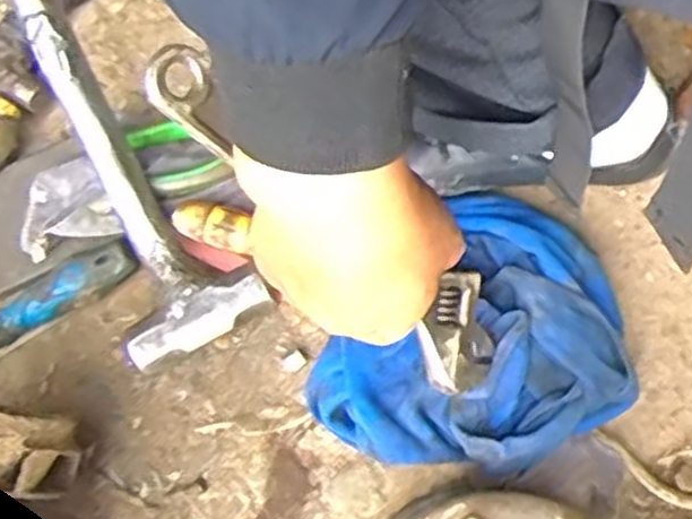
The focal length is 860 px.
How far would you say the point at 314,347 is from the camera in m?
0.64

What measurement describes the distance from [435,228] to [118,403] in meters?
0.36

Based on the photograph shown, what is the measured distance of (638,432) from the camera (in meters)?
0.59

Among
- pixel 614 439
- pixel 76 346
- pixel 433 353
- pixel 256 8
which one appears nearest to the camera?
pixel 256 8

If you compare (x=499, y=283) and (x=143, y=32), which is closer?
(x=499, y=283)

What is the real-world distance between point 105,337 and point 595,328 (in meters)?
0.35

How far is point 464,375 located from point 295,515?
0.17m

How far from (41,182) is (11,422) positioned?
196 millimetres

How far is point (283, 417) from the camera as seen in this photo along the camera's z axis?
0.62m

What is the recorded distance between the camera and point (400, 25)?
11.57 inches

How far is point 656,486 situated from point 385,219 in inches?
14.02

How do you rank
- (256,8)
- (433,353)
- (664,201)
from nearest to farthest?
(256,8) → (664,201) → (433,353)

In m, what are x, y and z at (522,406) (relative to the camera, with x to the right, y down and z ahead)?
(0.114, 0.094, 0.548)

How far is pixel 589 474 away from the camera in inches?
21.81

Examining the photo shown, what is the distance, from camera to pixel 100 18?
27.98 inches

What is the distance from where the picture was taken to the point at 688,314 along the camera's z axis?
0.60 meters

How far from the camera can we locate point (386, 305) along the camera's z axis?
0.39 m

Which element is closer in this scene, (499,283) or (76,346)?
(499,283)

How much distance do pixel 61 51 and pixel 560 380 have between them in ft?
1.28

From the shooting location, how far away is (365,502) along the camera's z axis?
2.005 feet

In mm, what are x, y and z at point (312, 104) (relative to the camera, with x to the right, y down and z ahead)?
(-11, -54, 302)

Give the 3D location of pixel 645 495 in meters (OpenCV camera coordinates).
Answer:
(0.211, 0.168, 0.595)

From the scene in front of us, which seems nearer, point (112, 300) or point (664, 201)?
point (664, 201)
